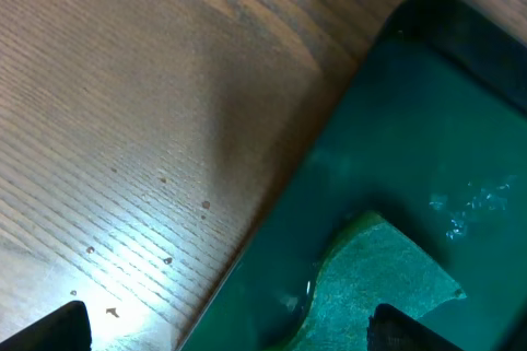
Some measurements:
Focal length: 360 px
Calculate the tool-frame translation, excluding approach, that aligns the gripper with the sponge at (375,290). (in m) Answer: right: 0.082, down: 0.061
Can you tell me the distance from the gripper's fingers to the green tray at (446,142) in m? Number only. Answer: 0.192
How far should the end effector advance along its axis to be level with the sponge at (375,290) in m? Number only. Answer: 0.083
